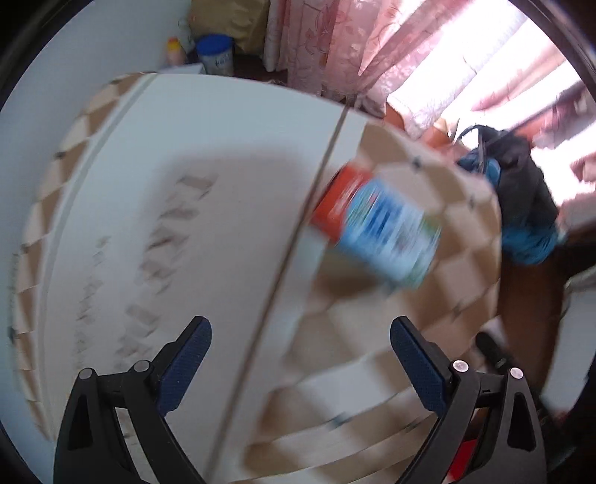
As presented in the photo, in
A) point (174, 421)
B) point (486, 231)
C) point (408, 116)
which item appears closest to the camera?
point (174, 421)

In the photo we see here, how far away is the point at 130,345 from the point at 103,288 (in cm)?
5.1

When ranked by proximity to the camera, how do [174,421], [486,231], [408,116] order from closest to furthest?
[174,421] → [486,231] → [408,116]

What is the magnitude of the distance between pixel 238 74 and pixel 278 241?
847 millimetres

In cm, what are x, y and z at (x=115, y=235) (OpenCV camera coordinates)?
(-15.0, -1.4, 14.2)

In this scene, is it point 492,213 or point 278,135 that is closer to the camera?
point 278,135

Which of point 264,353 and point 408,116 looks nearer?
point 264,353

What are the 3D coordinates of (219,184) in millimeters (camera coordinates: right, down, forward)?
(-60, -52, 160)

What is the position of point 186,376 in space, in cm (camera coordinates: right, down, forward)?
(-4.5, 5.0, 7.5)

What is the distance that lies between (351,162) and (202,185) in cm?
12.2

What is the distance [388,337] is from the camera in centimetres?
16.0

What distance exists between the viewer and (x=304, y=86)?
568 mm

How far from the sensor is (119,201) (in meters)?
0.146

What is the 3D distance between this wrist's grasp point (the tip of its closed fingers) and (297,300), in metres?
0.025

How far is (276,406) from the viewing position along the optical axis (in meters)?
0.141

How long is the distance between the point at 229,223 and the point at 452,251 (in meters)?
0.198

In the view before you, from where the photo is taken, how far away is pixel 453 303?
0.173 metres

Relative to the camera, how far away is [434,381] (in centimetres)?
6.1

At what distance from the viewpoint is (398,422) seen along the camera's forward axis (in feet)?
0.488

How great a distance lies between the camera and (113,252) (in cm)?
14.0

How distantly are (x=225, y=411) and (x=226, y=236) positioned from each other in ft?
0.435

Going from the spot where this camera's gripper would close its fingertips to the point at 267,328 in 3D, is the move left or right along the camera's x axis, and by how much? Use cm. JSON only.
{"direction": "left", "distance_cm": 2.1}

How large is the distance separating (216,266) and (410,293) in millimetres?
151

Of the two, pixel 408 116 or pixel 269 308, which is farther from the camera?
pixel 408 116

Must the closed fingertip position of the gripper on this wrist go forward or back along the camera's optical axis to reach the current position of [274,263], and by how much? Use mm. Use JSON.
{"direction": "forward", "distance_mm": 26}

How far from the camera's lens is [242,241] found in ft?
0.512

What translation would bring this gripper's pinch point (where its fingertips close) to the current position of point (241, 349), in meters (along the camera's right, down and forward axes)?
(-0.039, 0.032, 0.014)
